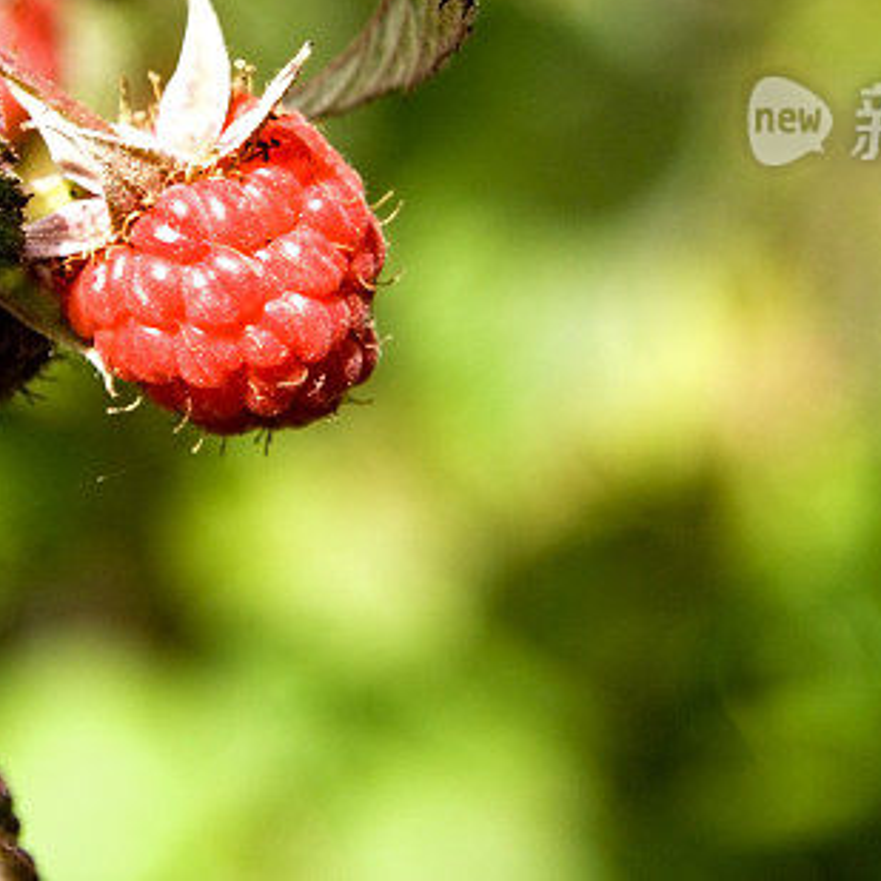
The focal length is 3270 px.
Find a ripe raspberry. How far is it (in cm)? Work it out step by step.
Location: (240, 286)
Edge pixels: (132, 380), (357, 183)
Size in the image = √((357 − 132)² + (380 − 183)²) = 299 px
Physical size ≈ 1.8 cm
Distance from the camera = focal length × physical size / size in the image = 3270 × 1.8 / 299 = 19.7 cm
